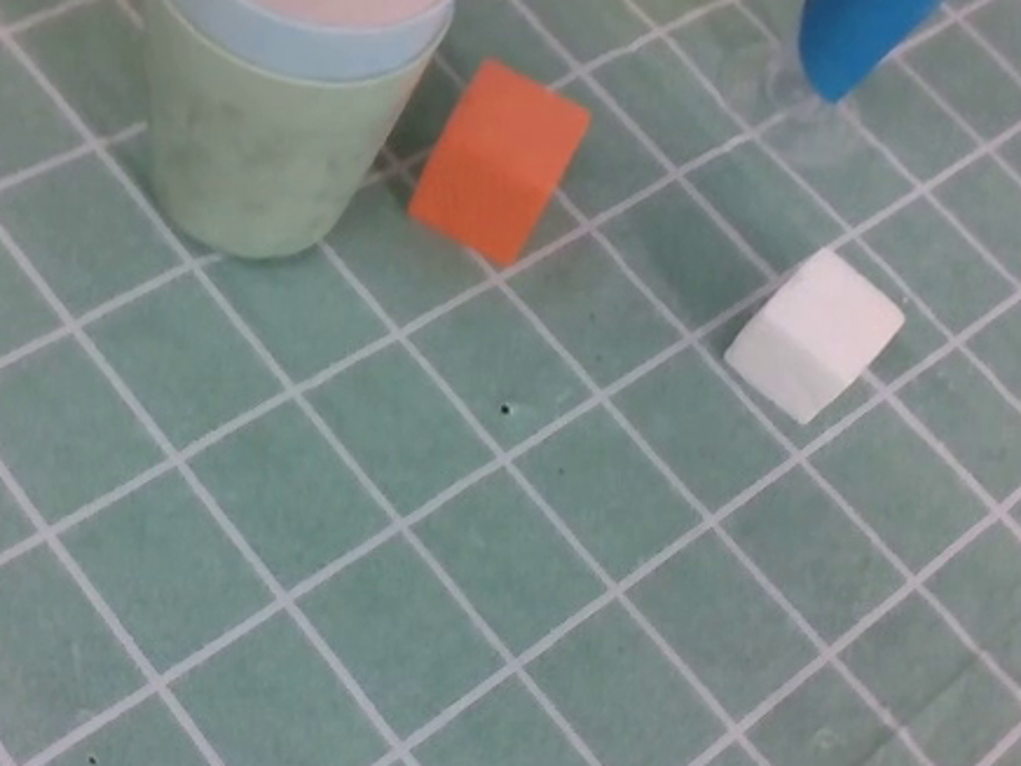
**I'm curious how long the orange block is.**
roughly 5.0 centimetres

